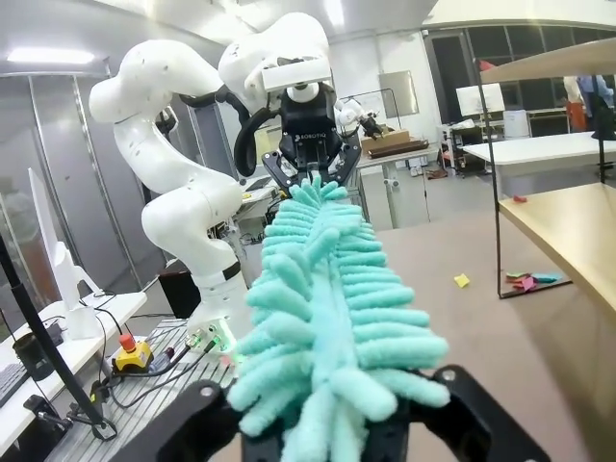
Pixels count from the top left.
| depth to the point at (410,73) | 584.0 centimeters |
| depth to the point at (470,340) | 42.8 centimeters |
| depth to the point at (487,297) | 50.4 centimeters |
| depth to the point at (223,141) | 619.9 centimeters |
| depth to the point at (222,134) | 617.4 centimeters |
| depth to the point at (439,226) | 83.2 centimeters |
